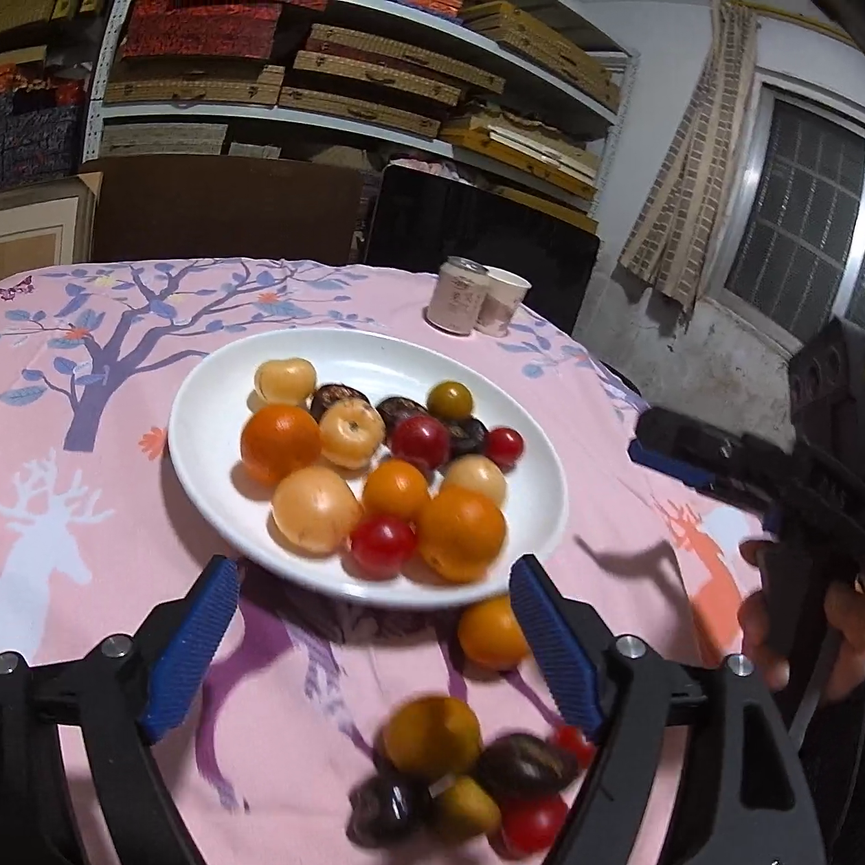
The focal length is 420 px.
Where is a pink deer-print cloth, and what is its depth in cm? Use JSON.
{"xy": [86, 352], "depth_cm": 30.6}
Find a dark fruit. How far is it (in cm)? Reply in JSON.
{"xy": [327, 395], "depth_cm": 28.2}
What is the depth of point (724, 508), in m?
0.34
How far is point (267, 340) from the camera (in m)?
0.32
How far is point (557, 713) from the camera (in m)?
0.17
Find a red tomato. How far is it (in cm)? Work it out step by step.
Position in the image: (380, 544)
Endpoints: (362, 567), (401, 520)
Apparent size = √((401 − 362)² + (567 − 520)²) = 61 px
Real size ≈ 2.9 cm
Depth = focal length × real size ÷ apparent size = 420 × 2.9 ÷ 61 = 20.0 cm
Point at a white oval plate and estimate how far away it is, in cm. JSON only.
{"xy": [208, 417], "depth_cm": 25.0}
